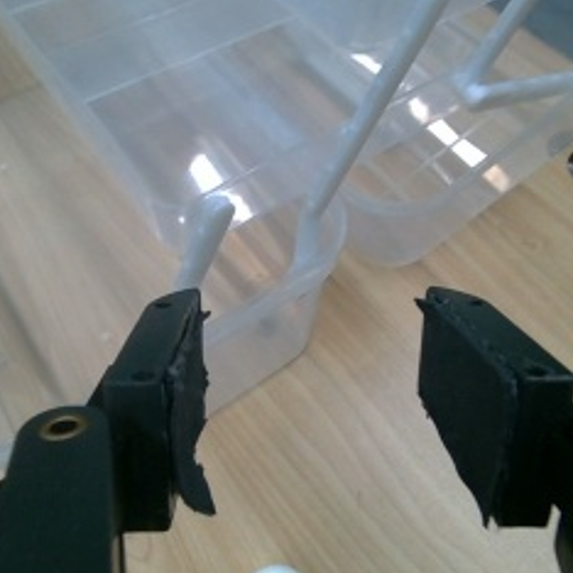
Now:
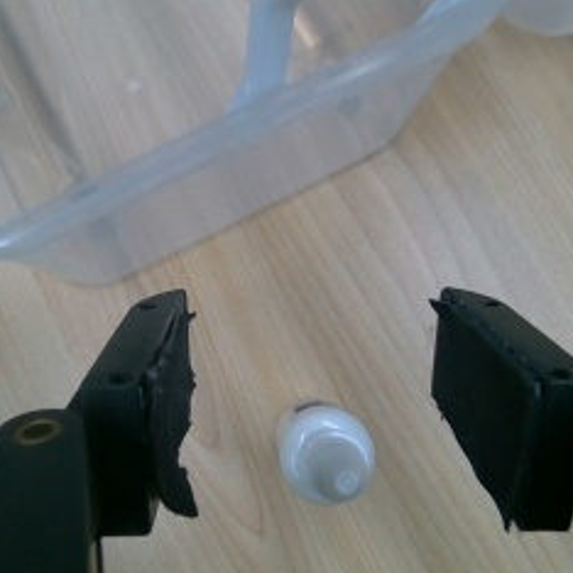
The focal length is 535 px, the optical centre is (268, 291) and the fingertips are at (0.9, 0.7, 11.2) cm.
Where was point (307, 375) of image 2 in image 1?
[260, 548]
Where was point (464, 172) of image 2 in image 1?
[362, 366]
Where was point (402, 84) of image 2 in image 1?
[300, 305]
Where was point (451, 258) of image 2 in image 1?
[364, 432]
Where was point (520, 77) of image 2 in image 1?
[390, 294]
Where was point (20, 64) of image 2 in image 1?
[20, 331]
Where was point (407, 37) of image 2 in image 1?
[294, 270]
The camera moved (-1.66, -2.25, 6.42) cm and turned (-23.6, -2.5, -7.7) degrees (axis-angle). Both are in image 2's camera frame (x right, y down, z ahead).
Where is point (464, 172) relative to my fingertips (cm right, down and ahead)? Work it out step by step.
Same point in image 1: (362, 366)
Lens distortion: small
Without the rotation = (362, 366) rotated by (23.6, 2.5, 7.7) degrees = (393, 156)
Shift in x = 393 - 464 = -71 px
Pixels from centre = 393 - 268 = 125 px
Depth = (focal length · move right - pixels from centre · move ahead) / shift = (535 · (-1.66) - 125 · 6.42) / (-71) = (-888.1 - 802.5) / (-71) = -1690.6 / (-71) = 23.8 cm
Right of the camera = (x - centre x) · depth / focal length = (464 - 268) · 23.8 / 535 = 8.7 cm
Down from the camera = (y - centre y) · depth / focal length = (172 - 291) · 23.8 / 535 = -5.3 cm
From the fingertips = (right, down, depth) - fingertips = (8.7, -5.3, 23.8) - (0.9, 0.7, 11.2) = (7.8, -6.0, 12.6) cm
Would the fingertips close on that exact spot? no
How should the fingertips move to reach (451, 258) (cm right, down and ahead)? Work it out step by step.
Same point in image 1: (364, 432)
Lens distortion: small
Without the rotation = (364, 432) rotated by (23.6, 2.5, 7.7) degrees = (381, 222)
Shift in x = 381 - 451 = -70 px
Pixels from centre = 381 - 268 = 113 px
Depth = (focal length · move right - pixels from centre · move ahead) / shift = (535 · (-1.66) - 113 · 6.42) / (-70) = (-888.1 - 725.46) / (-70) = -1613.56 / (-70) = 23.1 cm
Right of the camera = (x - centre x) · depth / focal length = (451 - 268) · 23.1 / 535 = 7.9 cm
Down from the camera = (y - centre y) · depth / focal length = (258 - 291) · 23.1 / 535 = -1.4 cm
From the fingertips = (right, down, depth) - fingertips = (7.9, -1.4, 23.1) - (0.9, 0.7, 11.2) = (7.0, -2.1, 11.9) cm
Would the fingertips close on that exact spot? no
